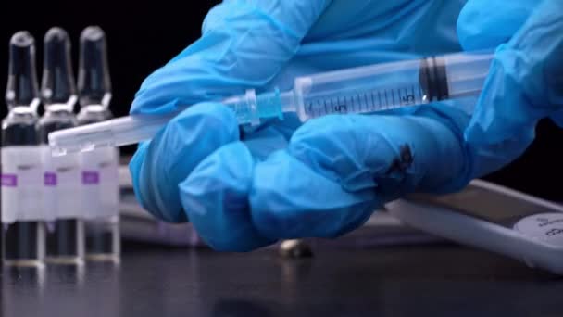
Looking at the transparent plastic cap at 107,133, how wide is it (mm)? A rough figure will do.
6 mm
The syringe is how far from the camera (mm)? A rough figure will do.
371 mm
